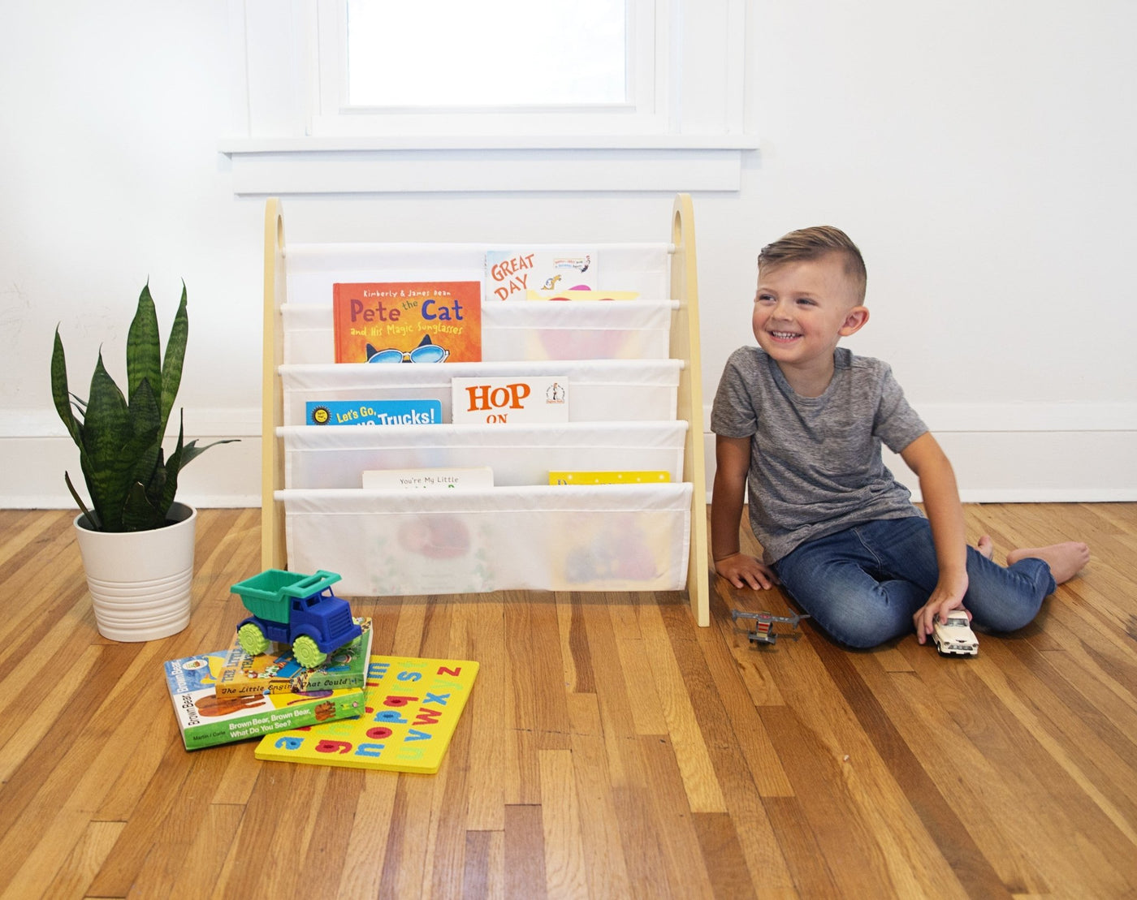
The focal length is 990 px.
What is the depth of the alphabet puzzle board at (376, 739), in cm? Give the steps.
Edges: (255, 754), (477, 663)
True span: about 28.4 cm
Span in pixels = sqrt((477 - 255)^2 + (754 - 663)^2) = 240 px
Depth = focal length * true span / span in pixels = 990 * 28.4 / 240 = 117.2 cm
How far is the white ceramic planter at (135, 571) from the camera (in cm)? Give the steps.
Edges: (175, 501), (175, 633)
True span: about 19.0 cm
Span in pixels = 633 - 501 = 132 px
Depth = focal length * true span / span in pixels = 990 * 19.0 / 132 = 142.5 cm
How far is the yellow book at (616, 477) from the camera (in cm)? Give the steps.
Edges: (548, 478), (670, 477)
True span: about 18.6 cm
Span in pixels = sqrt((670 - 548)^2 + (478 - 477)^2) = 122 px
Depth = focal length * true span / span in pixels = 990 * 18.6 / 122 = 150.9 cm
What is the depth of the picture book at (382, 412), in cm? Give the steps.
Edges: (306, 413), (441, 411)
True span: about 20.6 cm
Span in pixels = sqrt((441 - 306)^2 + (413 - 411)^2) = 135 px
Depth = focal length * true span / span in pixels = 990 * 20.6 / 135 = 151.1 cm
